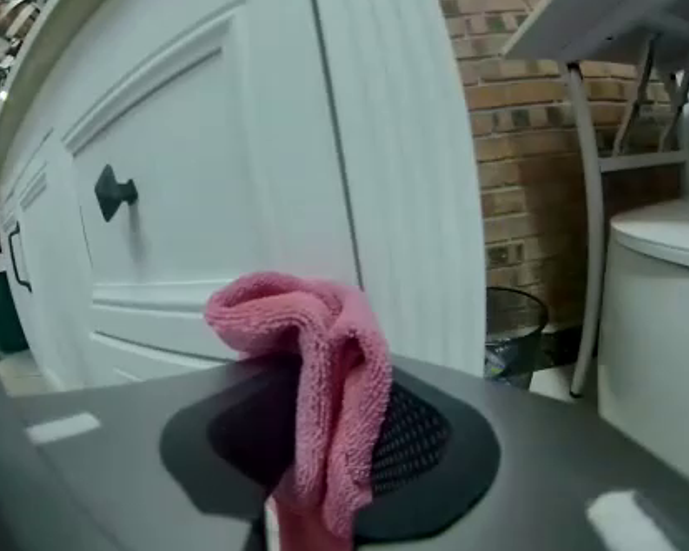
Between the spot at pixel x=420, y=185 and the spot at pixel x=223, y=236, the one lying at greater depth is the spot at pixel x=223, y=236.
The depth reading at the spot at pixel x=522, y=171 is 47 cm.
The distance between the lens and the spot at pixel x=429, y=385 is 8 cm.
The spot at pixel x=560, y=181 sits 45 cm from the camera.
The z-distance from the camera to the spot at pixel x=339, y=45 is 7 cm.
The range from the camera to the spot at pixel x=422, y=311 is 10 cm.
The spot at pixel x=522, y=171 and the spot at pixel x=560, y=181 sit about 10 cm from each other.
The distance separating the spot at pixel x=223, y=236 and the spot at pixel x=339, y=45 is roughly 11 cm.
